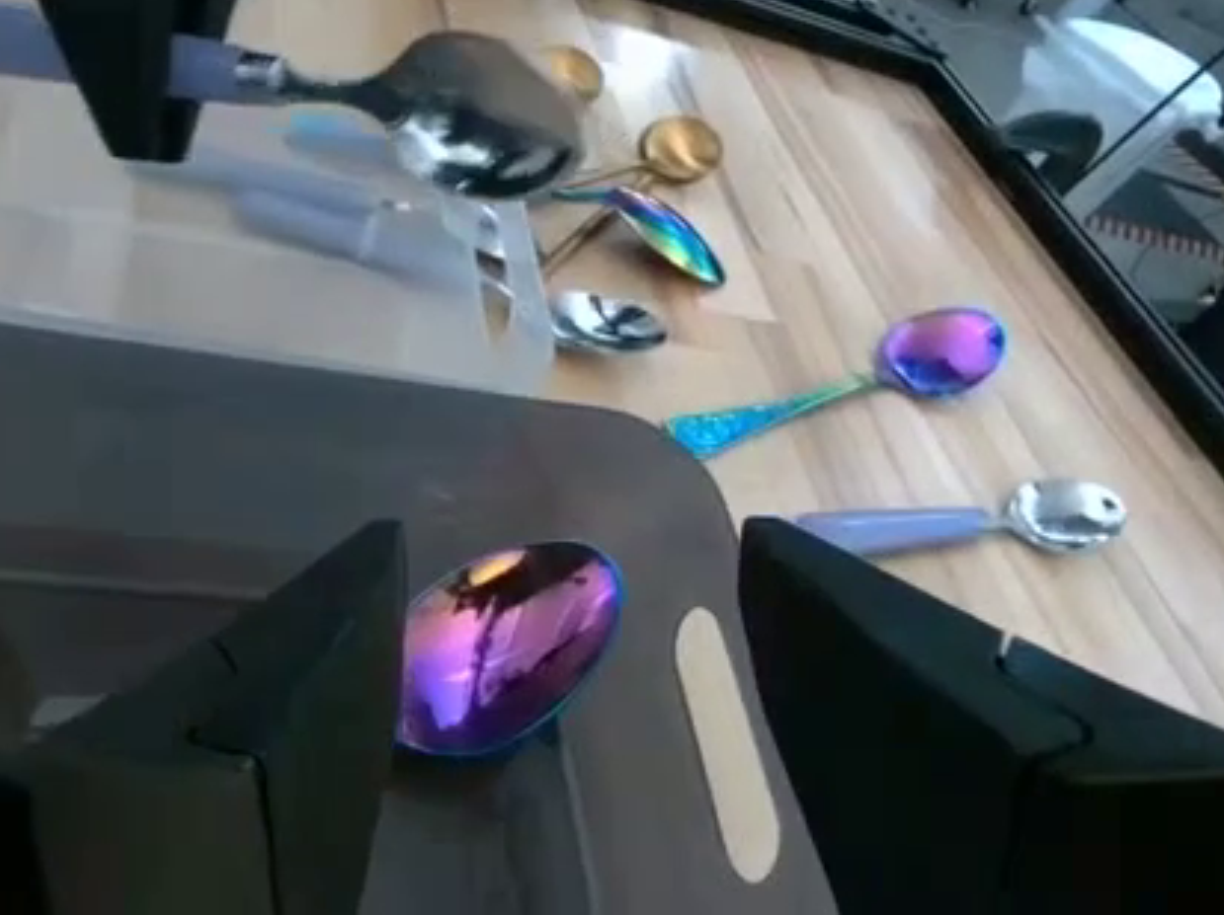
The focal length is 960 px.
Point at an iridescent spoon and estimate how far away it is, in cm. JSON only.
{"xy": [514, 620], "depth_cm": 21.6}
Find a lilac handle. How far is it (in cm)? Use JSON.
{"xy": [902, 528], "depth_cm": 35.2}
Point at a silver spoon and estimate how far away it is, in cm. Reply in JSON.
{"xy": [1068, 513], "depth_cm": 38.2}
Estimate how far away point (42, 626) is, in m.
0.223
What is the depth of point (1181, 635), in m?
0.384
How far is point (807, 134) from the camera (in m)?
0.584
